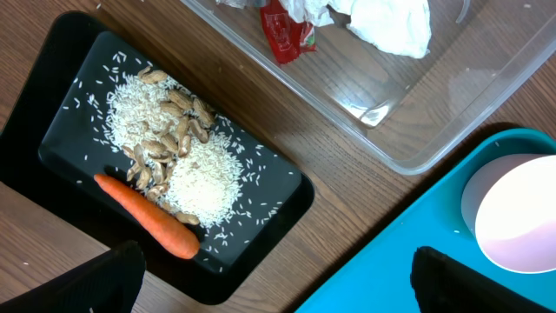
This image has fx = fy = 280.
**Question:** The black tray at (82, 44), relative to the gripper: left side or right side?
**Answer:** left

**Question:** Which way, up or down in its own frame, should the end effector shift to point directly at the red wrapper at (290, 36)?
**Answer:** up

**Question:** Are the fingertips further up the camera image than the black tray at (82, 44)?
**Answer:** no

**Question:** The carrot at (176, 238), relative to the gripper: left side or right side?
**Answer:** left

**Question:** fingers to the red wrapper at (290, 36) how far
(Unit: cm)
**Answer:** 19.0

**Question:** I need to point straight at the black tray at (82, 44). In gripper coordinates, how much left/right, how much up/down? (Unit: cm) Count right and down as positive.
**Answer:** [-18.6, -5.1]

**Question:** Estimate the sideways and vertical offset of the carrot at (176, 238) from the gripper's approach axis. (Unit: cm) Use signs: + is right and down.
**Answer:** [-11.0, 14.0]

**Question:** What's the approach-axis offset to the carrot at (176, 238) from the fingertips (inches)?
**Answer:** 6.4

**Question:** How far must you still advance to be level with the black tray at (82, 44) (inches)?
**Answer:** 8.3

